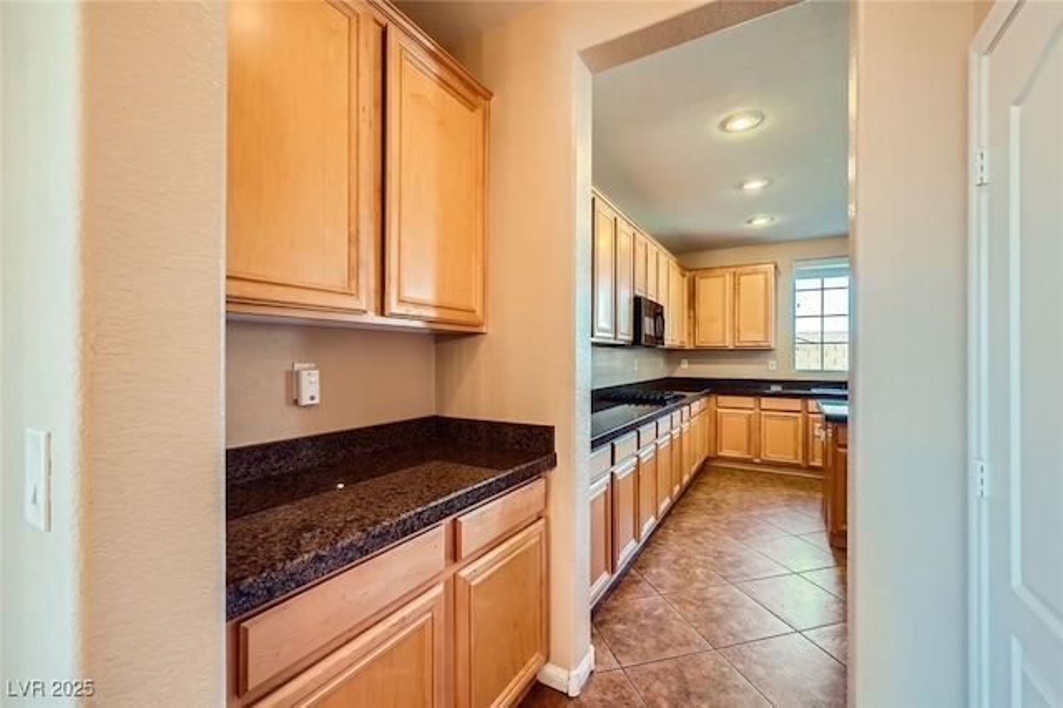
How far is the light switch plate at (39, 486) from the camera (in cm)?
51.4
